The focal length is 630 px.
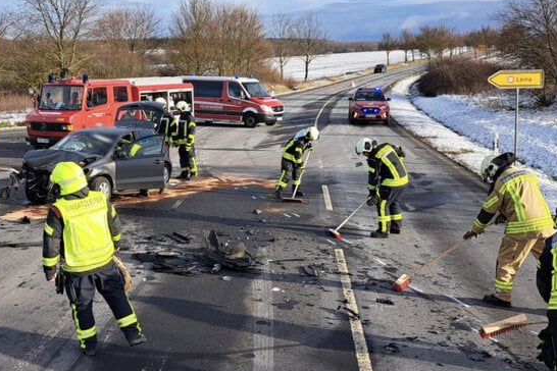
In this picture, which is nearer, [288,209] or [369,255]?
[369,255]

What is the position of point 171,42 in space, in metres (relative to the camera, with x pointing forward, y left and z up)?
(53.39, 9.08, 12.17)

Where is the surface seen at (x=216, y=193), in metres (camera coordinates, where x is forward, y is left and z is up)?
(13.70, 1.35, -0.17)

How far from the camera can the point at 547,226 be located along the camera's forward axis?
7337mm

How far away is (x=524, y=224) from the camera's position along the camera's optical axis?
288 inches

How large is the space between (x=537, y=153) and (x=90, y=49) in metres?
28.8

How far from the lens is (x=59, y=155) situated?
11.8 metres

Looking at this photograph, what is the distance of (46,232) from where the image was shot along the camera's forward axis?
5227 mm

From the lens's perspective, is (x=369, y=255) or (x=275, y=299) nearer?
(x=275, y=299)

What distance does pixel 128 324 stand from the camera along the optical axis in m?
5.55

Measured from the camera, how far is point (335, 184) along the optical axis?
15.1 m

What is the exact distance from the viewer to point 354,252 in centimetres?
948

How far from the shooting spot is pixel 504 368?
570cm

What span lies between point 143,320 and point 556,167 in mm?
15315

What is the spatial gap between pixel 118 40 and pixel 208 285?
46.3 m

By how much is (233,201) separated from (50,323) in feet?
22.6

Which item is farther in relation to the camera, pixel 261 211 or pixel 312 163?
pixel 312 163

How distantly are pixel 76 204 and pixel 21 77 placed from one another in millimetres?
37763

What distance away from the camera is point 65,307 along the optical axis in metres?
6.70

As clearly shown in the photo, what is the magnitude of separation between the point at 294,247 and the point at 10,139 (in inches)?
701

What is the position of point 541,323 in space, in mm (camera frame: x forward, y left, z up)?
(6805, -2664, -1424)

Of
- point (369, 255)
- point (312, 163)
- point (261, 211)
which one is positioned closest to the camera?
point (369, 255)

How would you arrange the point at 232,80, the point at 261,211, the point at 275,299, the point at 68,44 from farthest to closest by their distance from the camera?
the point at 68,44
the point at 232,80
the point at 261,211
the point at 275,299
